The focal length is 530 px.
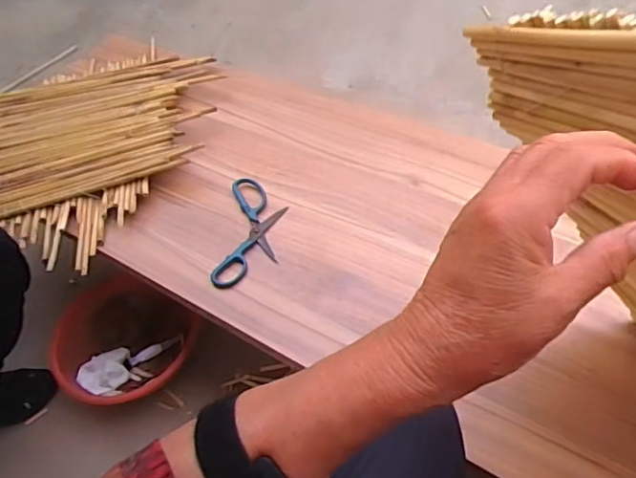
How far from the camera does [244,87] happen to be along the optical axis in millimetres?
1013

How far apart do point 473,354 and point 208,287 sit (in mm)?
575

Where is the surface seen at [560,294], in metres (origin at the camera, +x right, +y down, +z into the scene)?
(0.097, 0.022, 0.214)

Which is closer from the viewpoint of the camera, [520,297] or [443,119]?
[520,297]

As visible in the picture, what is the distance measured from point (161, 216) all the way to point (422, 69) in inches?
36.05

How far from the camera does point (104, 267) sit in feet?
3.458

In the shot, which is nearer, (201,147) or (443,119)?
(201,147)

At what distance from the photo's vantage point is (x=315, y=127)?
0.939 metres

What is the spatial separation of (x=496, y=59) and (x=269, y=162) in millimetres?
517

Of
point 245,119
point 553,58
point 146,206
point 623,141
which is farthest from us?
point 245,119

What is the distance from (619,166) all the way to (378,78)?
4.140ft

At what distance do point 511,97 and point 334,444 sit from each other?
0.344 metres

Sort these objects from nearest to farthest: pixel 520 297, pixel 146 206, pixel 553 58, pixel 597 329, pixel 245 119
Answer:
pixel 520 297
pixel 553 58
pixel 597 329
pixel 146 206
pixel 245 119

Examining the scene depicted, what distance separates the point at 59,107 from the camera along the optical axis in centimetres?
93.8

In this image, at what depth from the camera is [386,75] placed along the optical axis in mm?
1429

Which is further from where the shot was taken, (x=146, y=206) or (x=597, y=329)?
(x=146, y=206)

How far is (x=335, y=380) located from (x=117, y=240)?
68.0 cm

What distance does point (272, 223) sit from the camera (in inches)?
32.39

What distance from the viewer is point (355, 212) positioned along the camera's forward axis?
821 mm

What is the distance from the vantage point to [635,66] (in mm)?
294

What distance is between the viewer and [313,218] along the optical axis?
2.678 ft

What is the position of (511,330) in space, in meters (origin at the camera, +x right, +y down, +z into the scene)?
(0.077, 0.036, 0.213)

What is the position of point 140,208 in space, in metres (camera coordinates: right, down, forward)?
(-0.286, -0.049, 0.859)
